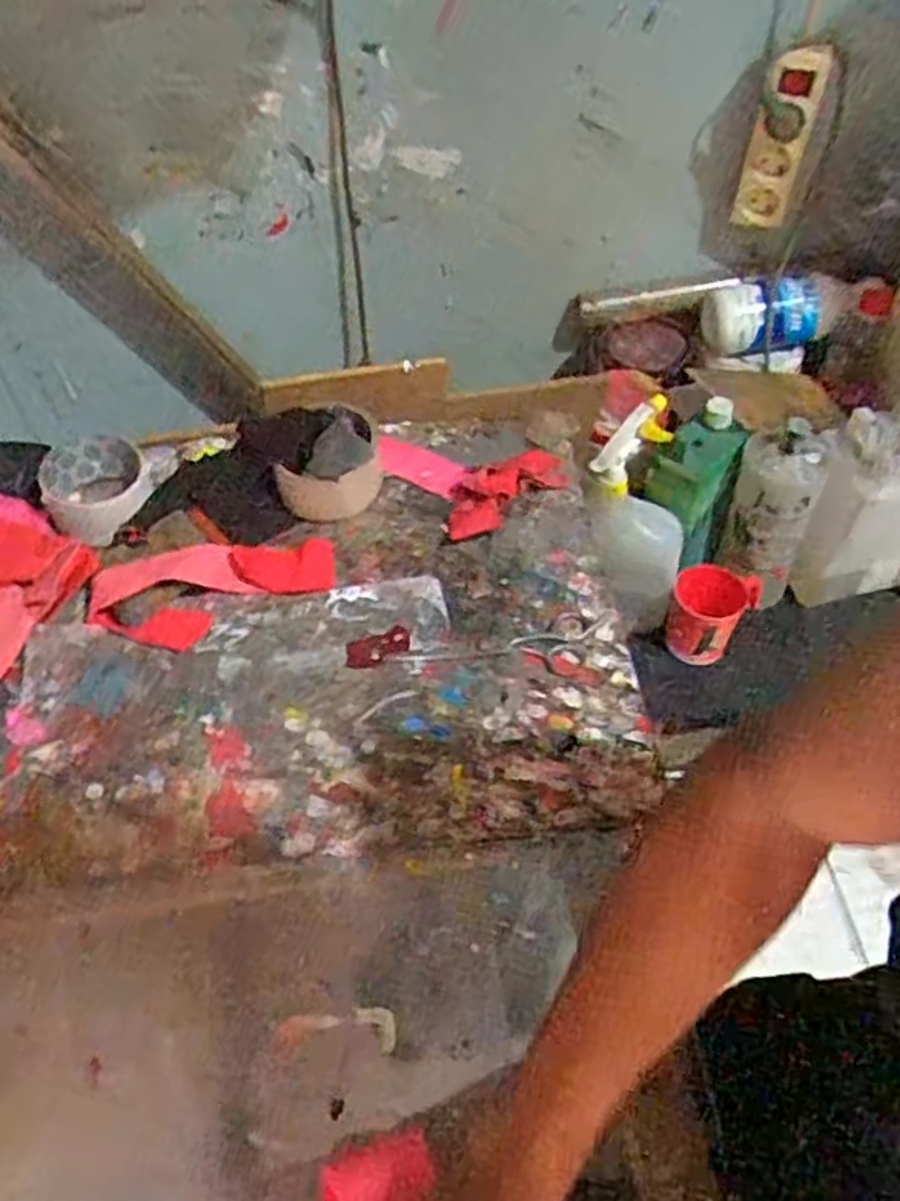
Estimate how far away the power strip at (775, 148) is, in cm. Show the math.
Edges: (811, 44), (753, 229)
True span ≈ 17.9 cm
Apparent span = √((811 − 753)² + (229 − 44)²) = 194 px
Focal length ≈ 890 px
Distance from the camera = focal length × true span ÷ apparent span = 890 × 17.9 ÷ 194 = 82.1 cm
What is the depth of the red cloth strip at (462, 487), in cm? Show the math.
Edges: (380, 467), (567, 485)
True span ≈ 15.7 cm
Apparent span = √((567 − 380)² + (485 − 467)²) = 188 px
Distance from the camera = focal length × true span ÷ apparent span = 890 × 15.7 ÷ 188 = 74.3 cm
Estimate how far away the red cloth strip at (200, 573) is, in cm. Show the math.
Edges: (85, 620), (335, 559)
True span ≈ 19.6 cm
Apparent span = √((335 − 85)² + (620 − 559)²) = 257 px
Distance from the camera = focal length × true span ÷ apparent span = 890 × 19.6 ÷ 257 = 67.9 cm
